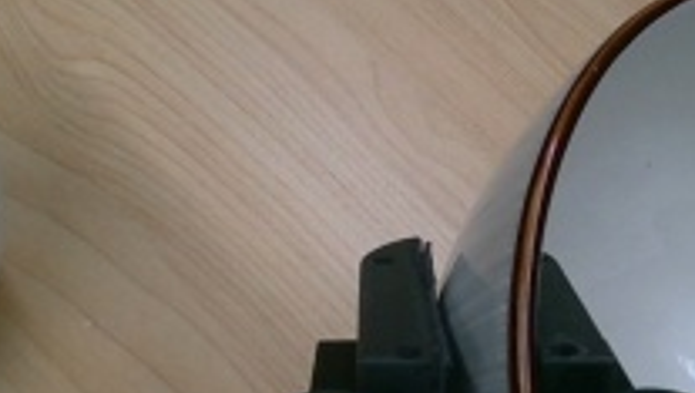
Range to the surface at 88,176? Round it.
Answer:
Maybe 0.22 metres.
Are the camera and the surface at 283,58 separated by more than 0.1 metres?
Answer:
yes
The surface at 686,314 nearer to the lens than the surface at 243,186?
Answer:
yes
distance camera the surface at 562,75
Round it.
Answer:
It's roughly 0.25 metres from the lens.
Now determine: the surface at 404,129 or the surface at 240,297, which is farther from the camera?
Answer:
The surface at 404,129.
